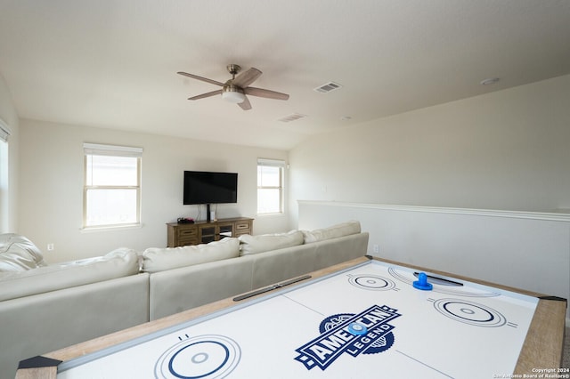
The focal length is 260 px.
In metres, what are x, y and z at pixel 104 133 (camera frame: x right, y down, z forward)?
(-3.14, -0.97, 4.44)

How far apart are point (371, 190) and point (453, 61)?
274cm

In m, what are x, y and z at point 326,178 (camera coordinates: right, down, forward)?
(0.97, -0.26, 5.99)

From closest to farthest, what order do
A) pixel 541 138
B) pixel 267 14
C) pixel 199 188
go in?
pixel 267 14 < pixel 541 138 < pixel 199 188

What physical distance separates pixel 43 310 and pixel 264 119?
431 cm

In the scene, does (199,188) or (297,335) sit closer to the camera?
(297,335)

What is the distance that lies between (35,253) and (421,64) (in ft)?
12.8

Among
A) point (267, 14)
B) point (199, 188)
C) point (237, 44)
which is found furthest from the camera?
point (199, 188)

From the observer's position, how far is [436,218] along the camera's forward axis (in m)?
3.44

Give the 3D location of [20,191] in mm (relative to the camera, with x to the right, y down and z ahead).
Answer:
(-3926, 33, 3795)

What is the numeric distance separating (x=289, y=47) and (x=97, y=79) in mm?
2329

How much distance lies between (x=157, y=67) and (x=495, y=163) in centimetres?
450

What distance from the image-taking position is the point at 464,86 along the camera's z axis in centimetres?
334

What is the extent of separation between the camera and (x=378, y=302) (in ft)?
4.03

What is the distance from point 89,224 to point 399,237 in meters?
5.10

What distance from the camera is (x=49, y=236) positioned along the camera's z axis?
4004 mm

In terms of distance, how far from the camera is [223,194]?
18.6 feet

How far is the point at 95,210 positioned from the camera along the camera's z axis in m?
4.44

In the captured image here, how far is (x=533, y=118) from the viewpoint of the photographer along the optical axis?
3.27m

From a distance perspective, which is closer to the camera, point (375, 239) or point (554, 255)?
point (554, 255)

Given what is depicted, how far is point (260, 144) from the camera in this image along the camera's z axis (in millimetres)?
6391

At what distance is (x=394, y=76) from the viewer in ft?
9.80

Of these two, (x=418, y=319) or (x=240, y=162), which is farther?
(x=240, y=162)
